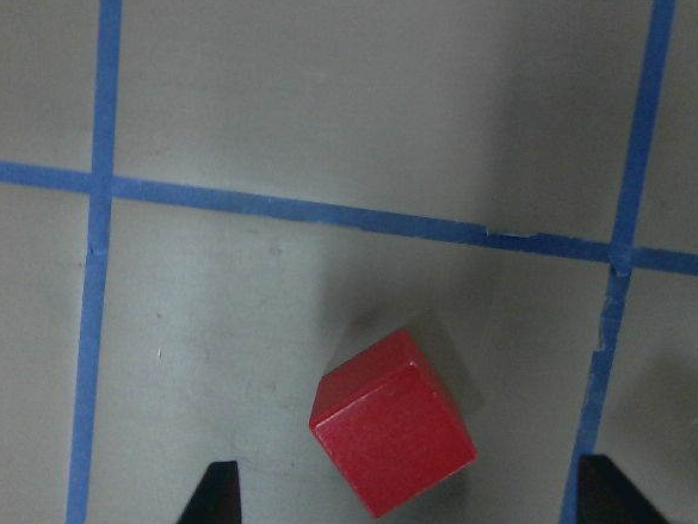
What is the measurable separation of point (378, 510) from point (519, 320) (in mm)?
104

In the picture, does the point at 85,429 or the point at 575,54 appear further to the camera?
the point at 85,429

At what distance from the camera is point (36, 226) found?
256 millimetres

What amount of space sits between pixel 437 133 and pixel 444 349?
9.8 cm

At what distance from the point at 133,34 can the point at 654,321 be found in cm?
26.6

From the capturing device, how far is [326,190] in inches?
9.81

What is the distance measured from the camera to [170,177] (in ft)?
0.823

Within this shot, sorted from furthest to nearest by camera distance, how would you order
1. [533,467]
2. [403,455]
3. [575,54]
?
[533,467]
[575,54]
[403,455]

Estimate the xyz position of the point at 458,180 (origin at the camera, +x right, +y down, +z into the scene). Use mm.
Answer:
(49, -36, 246)

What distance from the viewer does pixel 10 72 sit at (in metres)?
0.248

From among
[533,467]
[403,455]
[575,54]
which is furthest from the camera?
[533,467]

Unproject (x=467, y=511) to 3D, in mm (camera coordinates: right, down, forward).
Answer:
(57, 121, 266)

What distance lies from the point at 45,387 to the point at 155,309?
0.066 meters

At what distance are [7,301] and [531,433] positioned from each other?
254mm

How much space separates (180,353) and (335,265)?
84 mm

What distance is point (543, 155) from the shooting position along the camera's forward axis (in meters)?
0.244

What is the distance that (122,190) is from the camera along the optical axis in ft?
0.828

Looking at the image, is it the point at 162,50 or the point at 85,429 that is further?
the point at 85,429

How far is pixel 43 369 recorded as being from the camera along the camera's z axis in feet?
0.867

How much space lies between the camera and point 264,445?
0.871ft

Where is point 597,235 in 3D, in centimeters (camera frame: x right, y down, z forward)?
(11.2, -1.2, 24.7)

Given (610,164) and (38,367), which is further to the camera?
(38,367)

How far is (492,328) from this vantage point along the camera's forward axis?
254mm
